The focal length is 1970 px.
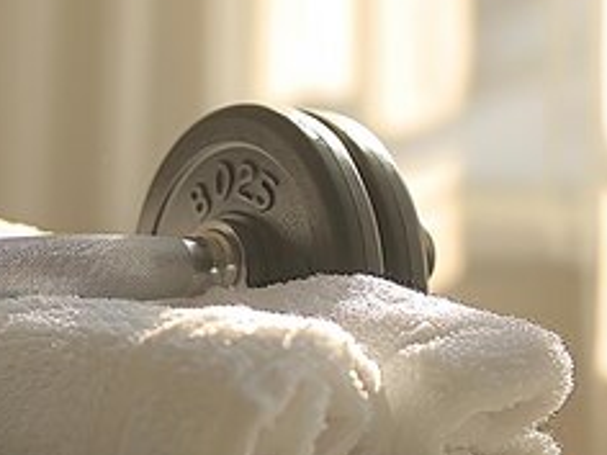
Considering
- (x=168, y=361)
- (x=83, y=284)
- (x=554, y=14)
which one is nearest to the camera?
(x=168, y=361)

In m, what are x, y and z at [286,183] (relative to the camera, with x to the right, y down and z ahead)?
(-0.01, -0.03, 1.31)

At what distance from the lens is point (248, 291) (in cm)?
125

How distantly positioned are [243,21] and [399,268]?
5.21ft

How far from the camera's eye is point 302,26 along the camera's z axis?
277 centimetres

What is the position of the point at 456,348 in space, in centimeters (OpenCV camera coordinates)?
(8, 6, 106)

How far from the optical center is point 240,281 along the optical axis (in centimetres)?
132

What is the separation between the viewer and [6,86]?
120 inches

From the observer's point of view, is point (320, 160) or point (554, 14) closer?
point (320, 160)

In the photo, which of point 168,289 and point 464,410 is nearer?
point 464,410

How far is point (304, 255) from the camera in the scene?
1.30m

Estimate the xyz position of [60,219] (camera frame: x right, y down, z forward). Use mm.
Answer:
(-371, -12, 2993)

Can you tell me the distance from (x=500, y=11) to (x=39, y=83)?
808 millimetres

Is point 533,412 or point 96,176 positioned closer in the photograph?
point 533,412

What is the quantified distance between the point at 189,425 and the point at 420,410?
147mm

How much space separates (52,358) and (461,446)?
226 mm

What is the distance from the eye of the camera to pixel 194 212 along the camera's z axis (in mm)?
1392

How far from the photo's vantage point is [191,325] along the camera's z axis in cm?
101

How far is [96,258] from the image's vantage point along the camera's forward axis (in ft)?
4.01

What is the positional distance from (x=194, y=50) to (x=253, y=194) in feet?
5.10

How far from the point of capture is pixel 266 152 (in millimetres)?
1318

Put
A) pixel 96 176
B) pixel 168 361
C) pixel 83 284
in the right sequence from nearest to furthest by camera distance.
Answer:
1. pixel 168 361
2. pixel 83 284
3. pixel 96 176

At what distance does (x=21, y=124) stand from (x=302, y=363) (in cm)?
212
